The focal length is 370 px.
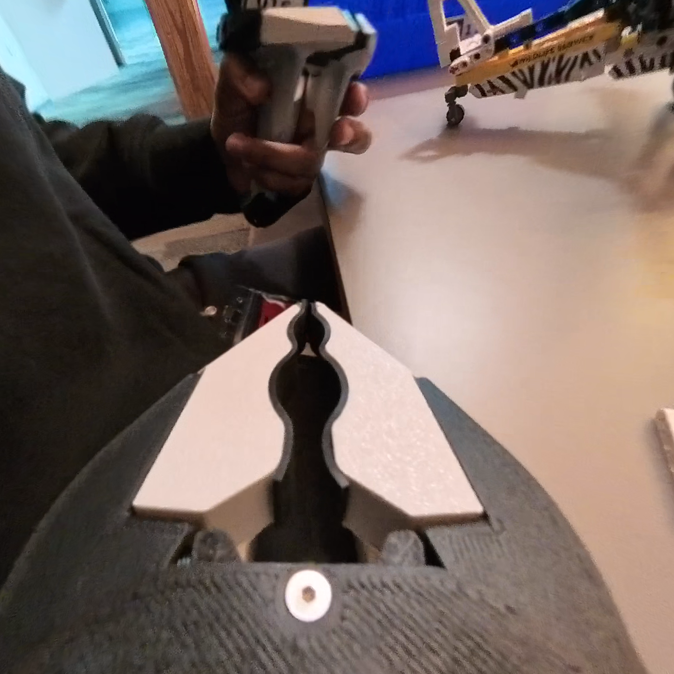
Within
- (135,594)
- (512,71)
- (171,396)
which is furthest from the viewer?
(512,71)

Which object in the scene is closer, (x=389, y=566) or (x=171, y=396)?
(x=389, y=566)

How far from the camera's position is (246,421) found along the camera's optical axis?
0.263 feet

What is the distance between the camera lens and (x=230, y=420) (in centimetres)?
8.0

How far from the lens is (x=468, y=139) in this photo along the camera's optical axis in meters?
0.318

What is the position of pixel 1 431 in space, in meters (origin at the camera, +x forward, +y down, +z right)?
(0.121, 0.033, -0.117)

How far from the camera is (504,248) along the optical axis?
219 mm

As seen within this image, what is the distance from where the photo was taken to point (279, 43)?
0.607 feet

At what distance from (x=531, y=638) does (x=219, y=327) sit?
183mm

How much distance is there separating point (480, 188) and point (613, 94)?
199mm

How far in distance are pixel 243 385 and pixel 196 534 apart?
0.036 meters

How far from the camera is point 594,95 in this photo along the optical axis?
1.152ft

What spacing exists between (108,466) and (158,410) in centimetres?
1.6

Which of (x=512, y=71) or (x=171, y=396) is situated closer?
(x=171, y=396)

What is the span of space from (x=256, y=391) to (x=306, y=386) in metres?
0.079

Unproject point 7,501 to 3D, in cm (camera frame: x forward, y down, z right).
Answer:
(11.7, 5.6, -11.1)

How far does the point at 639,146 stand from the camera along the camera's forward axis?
28.2 cm

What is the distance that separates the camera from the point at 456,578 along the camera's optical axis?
0.175ft

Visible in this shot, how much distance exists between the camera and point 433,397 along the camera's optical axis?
9.1cm

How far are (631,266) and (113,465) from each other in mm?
239

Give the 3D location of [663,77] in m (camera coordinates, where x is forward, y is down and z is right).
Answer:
(0.363, -0.235, 0.293)

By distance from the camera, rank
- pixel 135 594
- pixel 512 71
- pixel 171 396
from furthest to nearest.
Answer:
pixel 512 71
pixel 171 396
pixel 135 594
